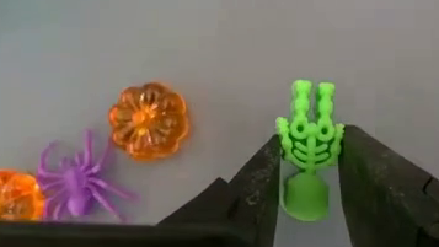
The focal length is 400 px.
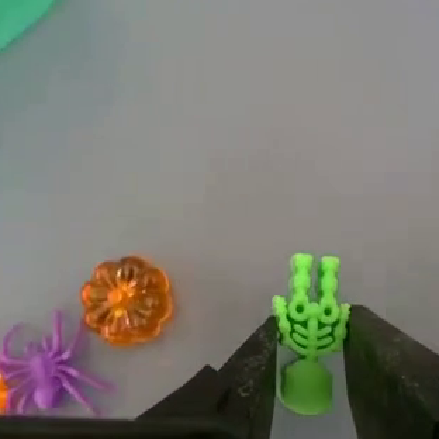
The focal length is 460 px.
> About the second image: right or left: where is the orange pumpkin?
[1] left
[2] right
[1]
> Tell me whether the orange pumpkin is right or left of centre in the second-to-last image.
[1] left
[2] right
[1]
